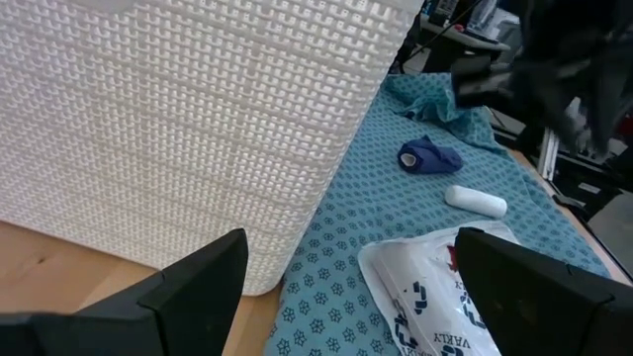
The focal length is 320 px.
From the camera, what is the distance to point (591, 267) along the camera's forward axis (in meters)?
0.371

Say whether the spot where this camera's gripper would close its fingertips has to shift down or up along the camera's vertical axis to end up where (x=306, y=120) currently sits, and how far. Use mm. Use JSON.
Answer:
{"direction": "up", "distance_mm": 45}

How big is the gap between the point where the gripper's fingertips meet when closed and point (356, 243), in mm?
176

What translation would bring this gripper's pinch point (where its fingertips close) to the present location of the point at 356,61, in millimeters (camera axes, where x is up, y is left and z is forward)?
(63, -4, 9)

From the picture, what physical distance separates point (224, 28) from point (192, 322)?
0.323ft

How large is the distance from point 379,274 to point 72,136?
8.44 inches

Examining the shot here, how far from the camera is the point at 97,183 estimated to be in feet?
0.567

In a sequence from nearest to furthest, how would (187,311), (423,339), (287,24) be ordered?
(187,311), (287,24), (423,339)

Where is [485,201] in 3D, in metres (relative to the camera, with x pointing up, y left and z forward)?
(-0.025, -0.209, 0.402)

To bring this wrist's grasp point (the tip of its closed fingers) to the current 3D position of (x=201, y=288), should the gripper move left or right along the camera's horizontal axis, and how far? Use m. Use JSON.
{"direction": "left", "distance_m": 0.037}

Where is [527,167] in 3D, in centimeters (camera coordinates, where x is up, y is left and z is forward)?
(2.8, -42.2, 64.2)

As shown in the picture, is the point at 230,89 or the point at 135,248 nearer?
the point at 230,89

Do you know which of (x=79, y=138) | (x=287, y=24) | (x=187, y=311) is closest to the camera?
(x=187, y=311)

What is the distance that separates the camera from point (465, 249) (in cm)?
9.9

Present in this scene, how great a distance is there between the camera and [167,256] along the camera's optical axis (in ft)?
0.667

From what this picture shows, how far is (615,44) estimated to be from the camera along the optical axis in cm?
23.4

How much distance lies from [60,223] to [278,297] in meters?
0.146

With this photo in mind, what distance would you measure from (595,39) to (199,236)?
317 millimetres

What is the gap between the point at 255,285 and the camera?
0.209 m

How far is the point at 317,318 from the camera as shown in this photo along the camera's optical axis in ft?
0.698

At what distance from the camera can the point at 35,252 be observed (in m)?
0.200

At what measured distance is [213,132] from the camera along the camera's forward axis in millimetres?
143

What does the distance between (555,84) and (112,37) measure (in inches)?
11.79

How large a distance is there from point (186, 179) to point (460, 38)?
3.506ft

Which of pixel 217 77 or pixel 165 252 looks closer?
pixel 217 77

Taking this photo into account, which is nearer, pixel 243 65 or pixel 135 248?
pixel 243 65

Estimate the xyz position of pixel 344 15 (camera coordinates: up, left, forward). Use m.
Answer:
(0.057, -0.009, 0.109)
